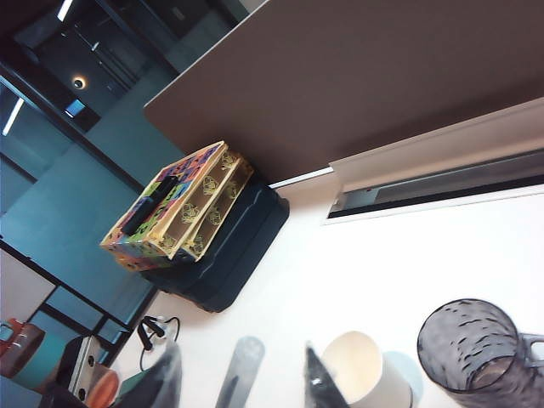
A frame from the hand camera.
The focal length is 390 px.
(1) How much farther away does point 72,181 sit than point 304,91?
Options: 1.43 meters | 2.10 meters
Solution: 2.10 meters
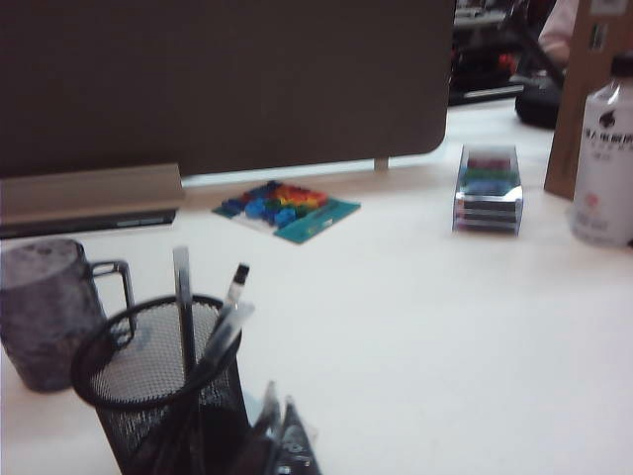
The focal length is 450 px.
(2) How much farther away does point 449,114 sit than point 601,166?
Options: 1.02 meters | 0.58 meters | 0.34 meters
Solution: 0.58 meters
